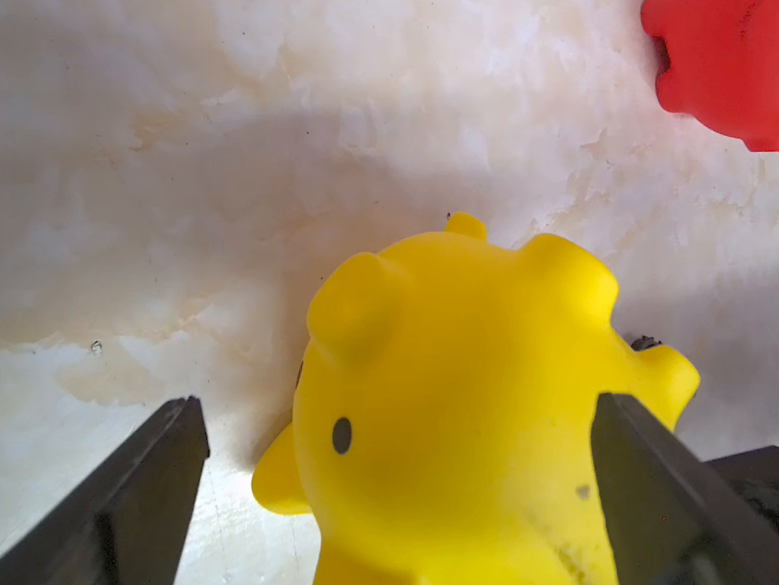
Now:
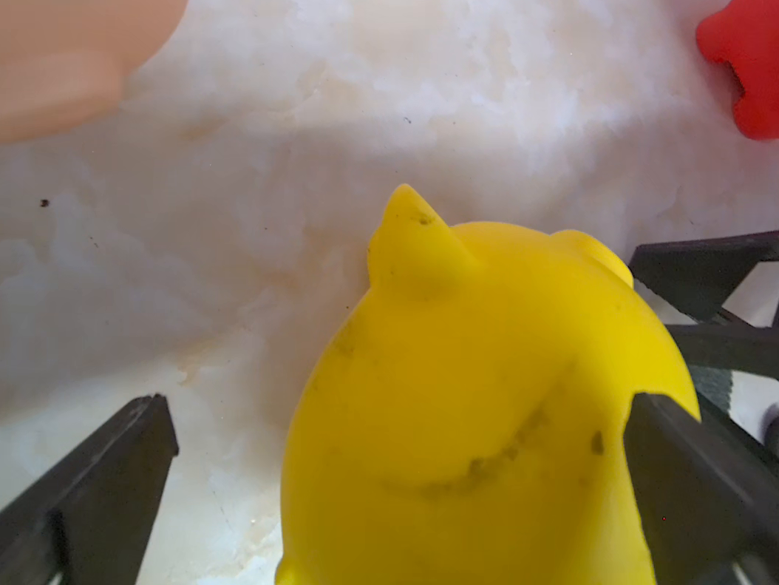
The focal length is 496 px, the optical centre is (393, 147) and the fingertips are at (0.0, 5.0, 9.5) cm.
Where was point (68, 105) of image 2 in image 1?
out of view
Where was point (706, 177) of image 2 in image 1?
[625, 129]
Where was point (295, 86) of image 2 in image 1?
out of view
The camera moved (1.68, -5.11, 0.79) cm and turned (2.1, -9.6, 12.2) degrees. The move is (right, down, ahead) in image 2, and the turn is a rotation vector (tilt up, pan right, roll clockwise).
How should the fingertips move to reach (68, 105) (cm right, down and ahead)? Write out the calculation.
Match in image 1: out of view, so can't triangulate
Estimated depth ≈ 11.5 cm
Right of the camera = (x - centre x) * depth / focal length = (68 - 393) * 11.5 / 496 = -7.5 cm
Down from the camera = (y - centre y) * depth / focal length = (105 - 147) * 11.5 / 496 = -1.0 cm
From the fingertips = (right, down, depth) - fingertips = (-7.5, -1.0, 11.5) - (0.0, 5.0, 9.5) = (-7.5, -6.0, 2.0) cm
If I closed now, would that point be between the fingertips? no
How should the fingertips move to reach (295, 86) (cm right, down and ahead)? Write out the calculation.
Match in image 1: out of view, so can't triangulate
Estimated depth ≈ 19.9 cm
Right of the camera ≈ -4.0 cm
Down from the camera ≈ -2.3 cm
From the fingertips = (right, down, depth) - fingertips = (-4.0, -2.3, 19.9) - (0.0, 5.0, 9.5) = (-4.0, -7.3, 10.4) cm
If I closed now, would that point be between the fingertips? no
